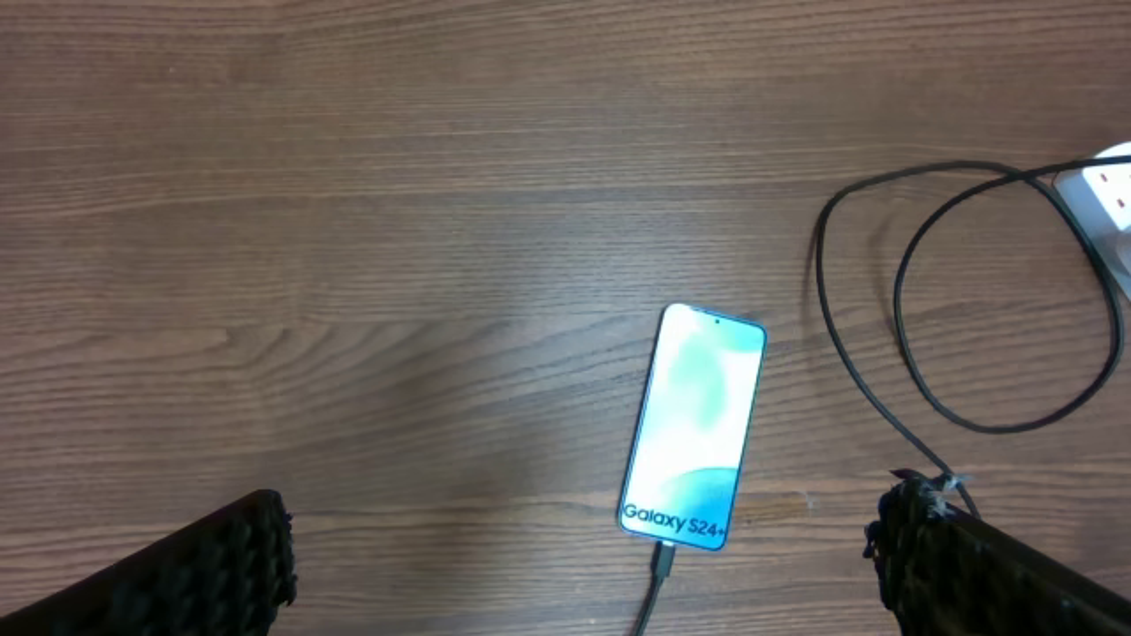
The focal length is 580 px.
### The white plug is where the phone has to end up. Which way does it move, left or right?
right

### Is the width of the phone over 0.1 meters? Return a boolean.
False

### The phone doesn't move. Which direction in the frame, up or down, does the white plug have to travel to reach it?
down

